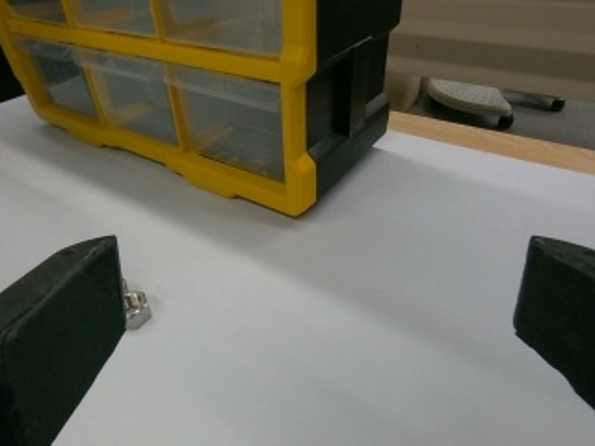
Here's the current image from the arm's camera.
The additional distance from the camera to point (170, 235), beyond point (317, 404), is 10.8 centimetres.
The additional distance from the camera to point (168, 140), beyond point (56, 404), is 30.3 centimetres.
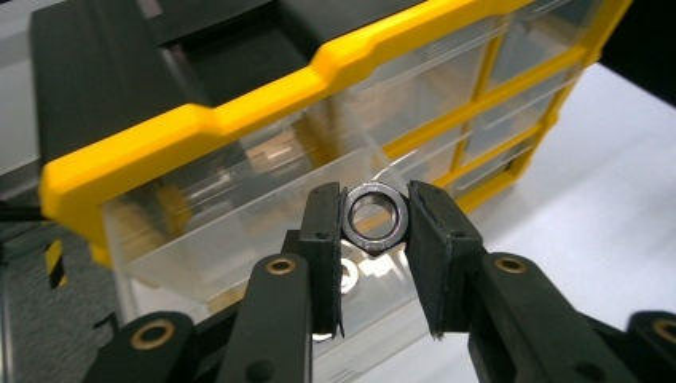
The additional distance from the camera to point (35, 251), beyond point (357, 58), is 109.3 centimetres.
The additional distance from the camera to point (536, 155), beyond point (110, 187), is 35.4 centimetres.
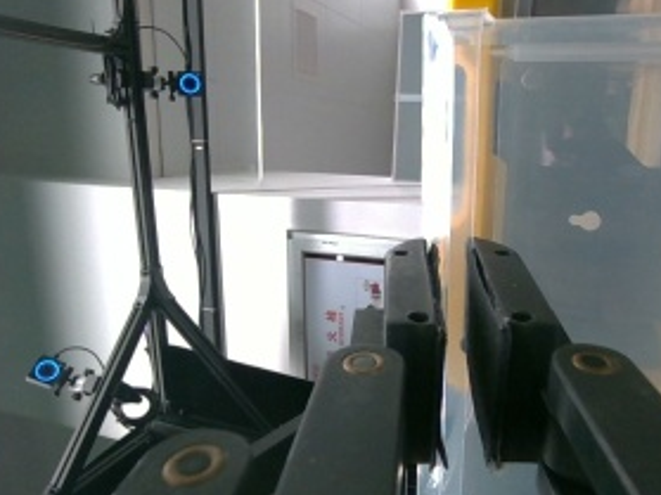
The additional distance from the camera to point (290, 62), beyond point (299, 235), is 62.8 centimetres.
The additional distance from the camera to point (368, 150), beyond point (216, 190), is 81.9 centimetres.
